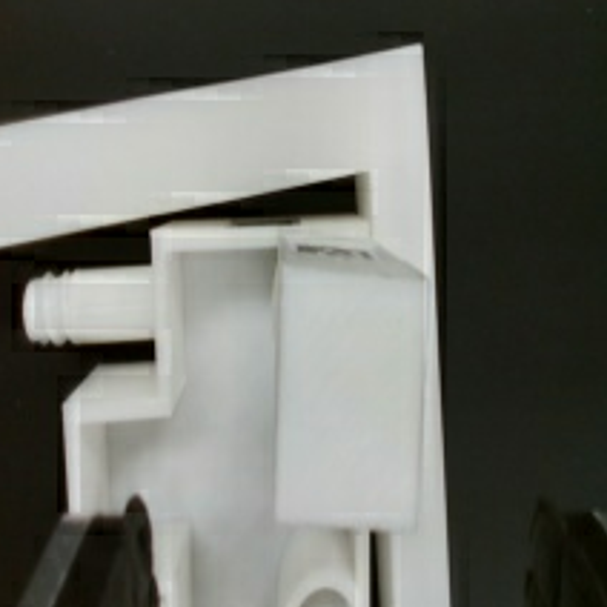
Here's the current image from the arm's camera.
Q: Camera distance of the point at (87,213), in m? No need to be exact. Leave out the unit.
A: 0.15
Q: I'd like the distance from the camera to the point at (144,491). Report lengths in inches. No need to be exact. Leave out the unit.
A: 7
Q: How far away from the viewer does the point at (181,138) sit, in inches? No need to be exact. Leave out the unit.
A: 6
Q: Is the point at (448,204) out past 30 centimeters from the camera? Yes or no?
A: No.
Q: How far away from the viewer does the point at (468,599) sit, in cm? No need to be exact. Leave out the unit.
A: 20
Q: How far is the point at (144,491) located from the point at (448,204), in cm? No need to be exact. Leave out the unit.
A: 14
